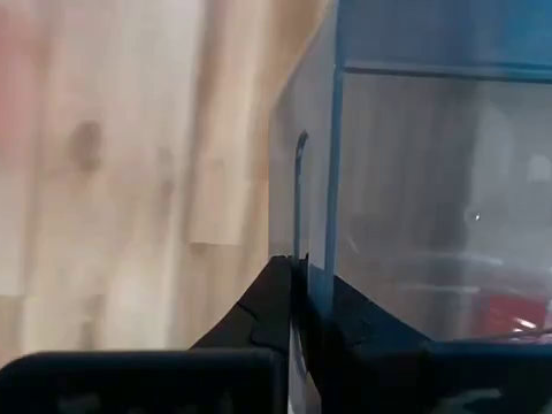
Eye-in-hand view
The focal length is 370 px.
What's the camera's distance to the smoky grey basket located at [458, 185]?
[A] 16.2 cm
[B] 33.4 cm
[C] 11.2 cm
[D] 23.2 cm
D
So is pixel [252, 174] further from the camera than 10 cm, would you say?
[A] No
[B] Yes
B
hey which is further back, pixel [406, 150] or pixel [213, 151]
[A] pixel [213, 151]
[B] pixel [406, 150]
A
What's the spatial distance between pixel [252, 174] and the smoky grey basket located at [458, 185]?
[A] 20.6 cm
[B] 13.6 cm
B
Of the two, pixel [240, 38] and pixel [23, 53], which one is farther back?
[A] pixel [23, 53]
[B] pixel [240, 38]
B
If I'm looking through this camera, how far away is pixel [543, 252]?
[A] 16.1 cm
[B] 6.8 cm
[C] 10.4 cm
[D] 24.8 cm
D
From this vantage point, how far off is pixel [102, 294]?
[A] 14.4 cm
[B] 24.4 cm
B
How distant is pixel [543, 252] from pixel [240, 38]?
[A] 16.0 cm
[B] 25.0 cm
B
